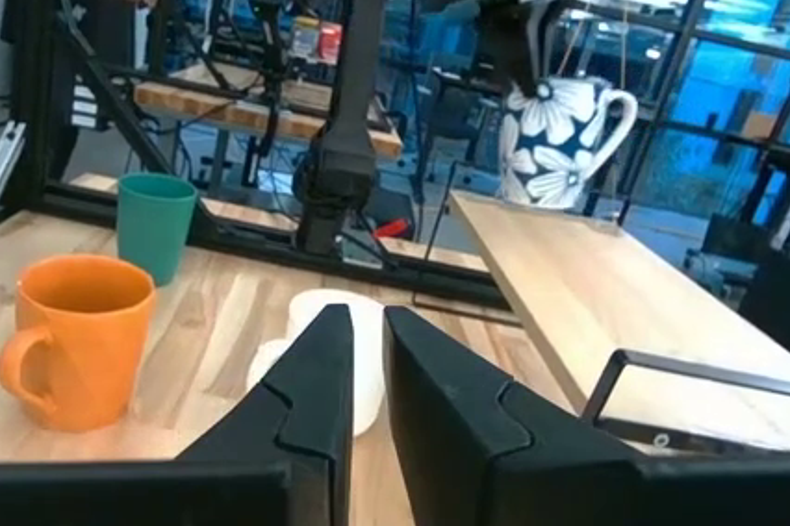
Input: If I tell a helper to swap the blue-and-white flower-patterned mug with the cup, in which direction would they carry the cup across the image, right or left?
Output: right
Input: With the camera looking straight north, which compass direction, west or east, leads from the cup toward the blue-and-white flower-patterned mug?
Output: east
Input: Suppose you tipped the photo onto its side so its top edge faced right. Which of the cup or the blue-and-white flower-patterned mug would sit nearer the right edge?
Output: the blue-and-white flower-patterned mug
